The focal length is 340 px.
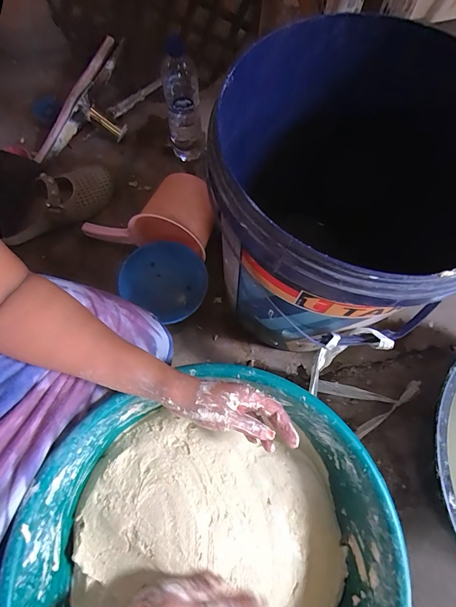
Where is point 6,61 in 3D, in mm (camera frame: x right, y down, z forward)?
(-549, -599, 842)

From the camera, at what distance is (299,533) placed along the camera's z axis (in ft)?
1.485

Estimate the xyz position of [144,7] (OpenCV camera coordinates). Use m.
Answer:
(-0.183, -0.653, 0.749)

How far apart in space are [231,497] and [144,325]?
10.27 inches

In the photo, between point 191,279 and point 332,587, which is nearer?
point 332,587

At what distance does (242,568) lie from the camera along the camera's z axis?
1.405 feet

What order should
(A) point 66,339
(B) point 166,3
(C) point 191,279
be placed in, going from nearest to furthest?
(A) point 66,339
(C) point 191,279
(B) point 166,3

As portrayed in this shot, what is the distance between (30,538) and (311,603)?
354 millimetres

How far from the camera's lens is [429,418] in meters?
0.590

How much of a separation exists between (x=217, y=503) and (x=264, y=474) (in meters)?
0.072

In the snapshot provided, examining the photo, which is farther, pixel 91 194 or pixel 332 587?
pixel 91 194

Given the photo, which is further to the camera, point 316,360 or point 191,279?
point 191,279

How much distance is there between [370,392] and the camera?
1.976ft

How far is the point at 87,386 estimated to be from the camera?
43.1 cm

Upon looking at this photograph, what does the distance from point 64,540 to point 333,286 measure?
0.477 meters

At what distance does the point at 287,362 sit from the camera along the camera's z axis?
606 millimetres

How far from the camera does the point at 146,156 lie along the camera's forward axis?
0.767m

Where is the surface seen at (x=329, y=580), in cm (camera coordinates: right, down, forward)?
(13.3, 36.4, 44.6)

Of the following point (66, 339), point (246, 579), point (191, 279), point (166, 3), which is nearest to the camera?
point (66, 339)

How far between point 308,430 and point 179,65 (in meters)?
0.634

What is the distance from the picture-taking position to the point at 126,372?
372mm

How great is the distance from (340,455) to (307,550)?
133mm

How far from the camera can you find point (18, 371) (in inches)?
15.59
